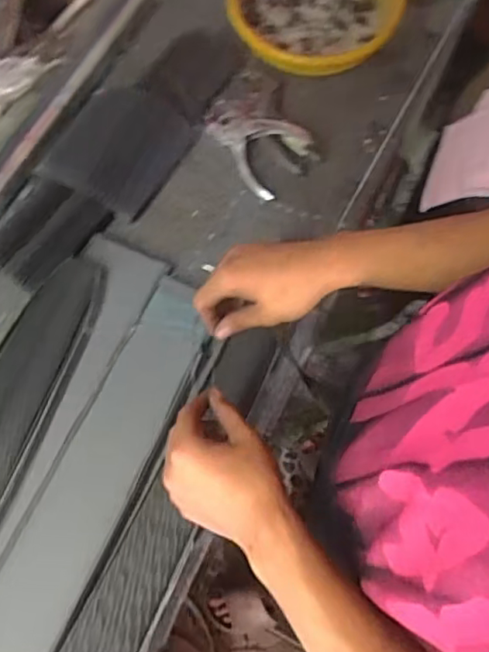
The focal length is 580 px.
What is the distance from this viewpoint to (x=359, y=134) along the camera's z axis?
763mm

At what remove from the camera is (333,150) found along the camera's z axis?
0.747m

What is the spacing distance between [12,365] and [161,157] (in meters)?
0.320

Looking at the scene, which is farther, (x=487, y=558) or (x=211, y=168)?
(x=211, y=168)

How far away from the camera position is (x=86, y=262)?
690mm

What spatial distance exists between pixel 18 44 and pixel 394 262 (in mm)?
543

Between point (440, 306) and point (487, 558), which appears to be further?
point (440, 306)

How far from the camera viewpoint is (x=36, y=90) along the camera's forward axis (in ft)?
2.264

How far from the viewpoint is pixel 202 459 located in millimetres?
480

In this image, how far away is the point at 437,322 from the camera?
1.334 ft

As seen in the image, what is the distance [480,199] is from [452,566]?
578 mm

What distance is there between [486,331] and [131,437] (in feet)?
1.648

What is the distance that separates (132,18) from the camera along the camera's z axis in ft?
2.553

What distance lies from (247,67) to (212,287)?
0.408 meters

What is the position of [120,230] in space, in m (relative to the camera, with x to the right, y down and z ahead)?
(-0.157, -0.122, 0.718)

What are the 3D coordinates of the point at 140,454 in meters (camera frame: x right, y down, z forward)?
(-0.132, 0.161, 0.738)

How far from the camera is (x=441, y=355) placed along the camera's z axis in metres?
0.382

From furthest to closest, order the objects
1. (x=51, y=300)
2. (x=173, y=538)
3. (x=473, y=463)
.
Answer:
1. (x=51, y=300)
2. (x=173, y=538)
3. (x=473, y=463)

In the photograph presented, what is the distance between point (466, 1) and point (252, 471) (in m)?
0.746

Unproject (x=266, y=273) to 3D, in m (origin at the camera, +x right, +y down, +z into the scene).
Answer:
(0.019, -0.048, 0.518)

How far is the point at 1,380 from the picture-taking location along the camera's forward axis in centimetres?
62.5

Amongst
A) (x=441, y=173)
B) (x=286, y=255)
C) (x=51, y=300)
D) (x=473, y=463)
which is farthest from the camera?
(x=441, y=173)

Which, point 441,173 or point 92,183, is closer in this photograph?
point 92,183
